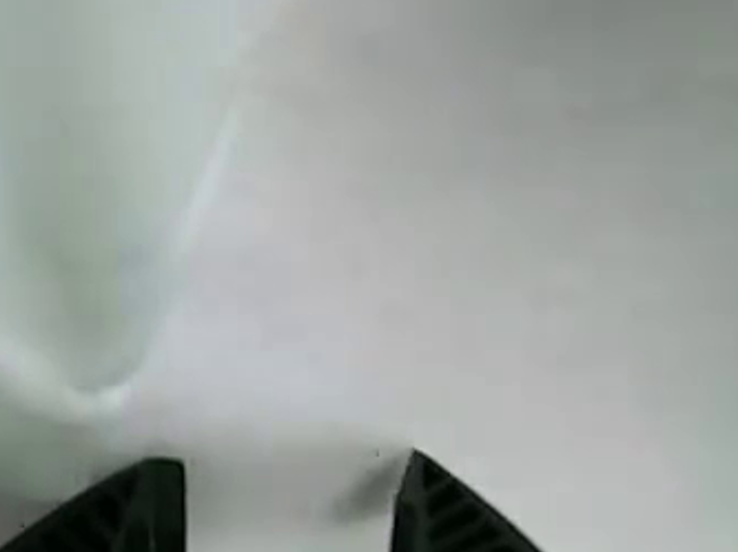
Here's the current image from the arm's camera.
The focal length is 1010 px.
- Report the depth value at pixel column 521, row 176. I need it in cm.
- 10.9 cm
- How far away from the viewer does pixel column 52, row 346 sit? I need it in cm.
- 11.3 cm
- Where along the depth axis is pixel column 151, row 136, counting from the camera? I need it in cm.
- 10.1 cm
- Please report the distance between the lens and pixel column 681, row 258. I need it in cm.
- 12.0 cm
